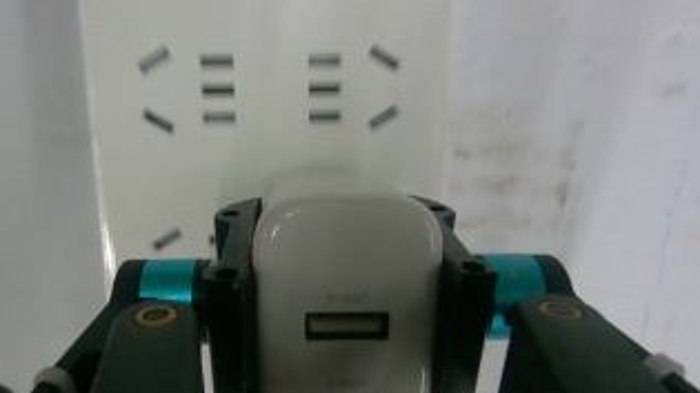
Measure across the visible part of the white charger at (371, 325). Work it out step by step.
Real size: about 3.3 cm
Endpoints: (258, 325), (434, 325)
Size in the image = 434 - 258 = 176 px
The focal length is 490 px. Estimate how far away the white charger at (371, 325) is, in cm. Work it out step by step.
Distance from the camera = focal length * real size / size in the image = 490 * 3.3 / 176 = 9.2 cm
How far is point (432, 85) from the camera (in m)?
0.116
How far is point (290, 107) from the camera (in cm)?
11.5
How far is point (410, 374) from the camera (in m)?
0.093
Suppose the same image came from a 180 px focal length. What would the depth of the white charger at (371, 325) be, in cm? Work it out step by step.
Distance from the camera = focal length * real size / size in the image = 180 * 3.3 / 176 = 3.4 cm
